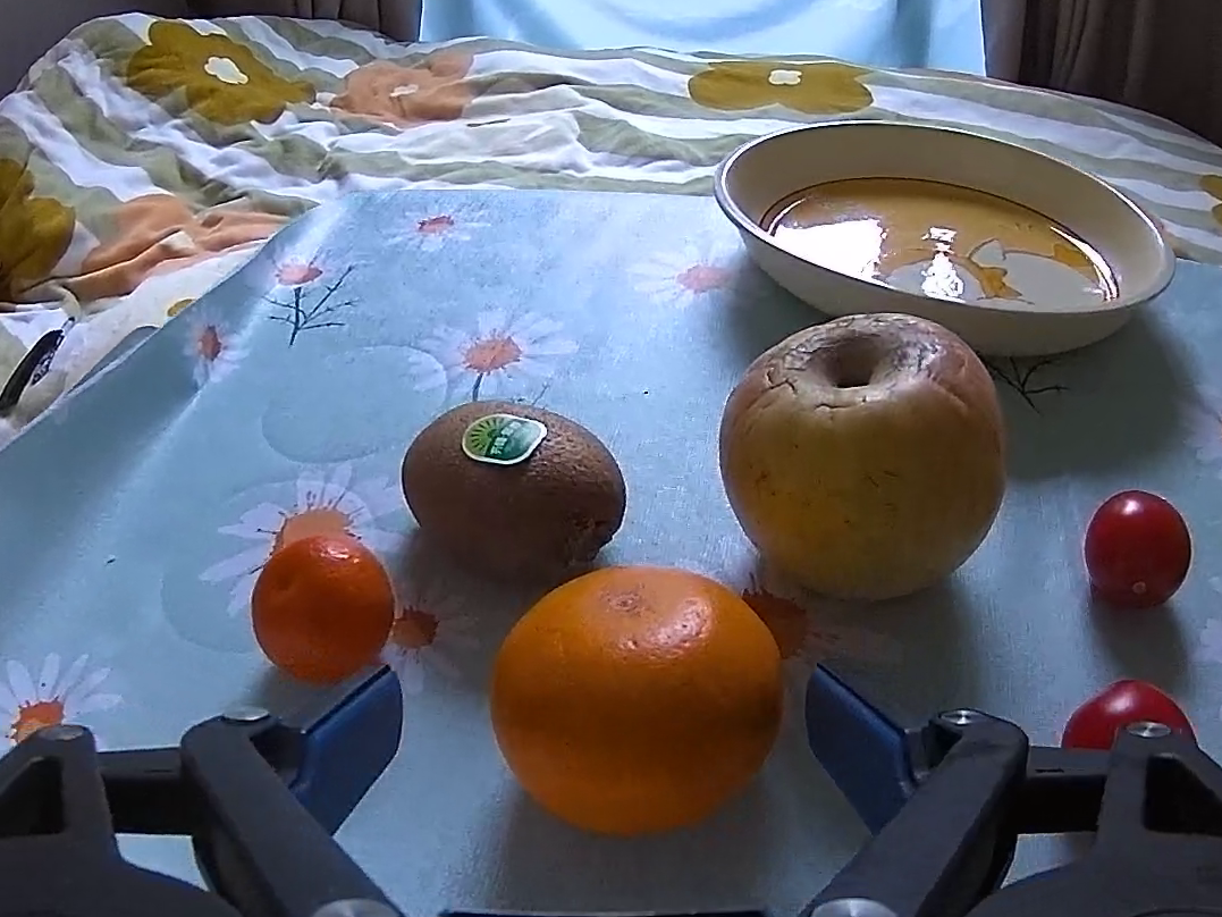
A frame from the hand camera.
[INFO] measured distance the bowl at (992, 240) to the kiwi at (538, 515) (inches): 10.7
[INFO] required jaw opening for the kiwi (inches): 2.3
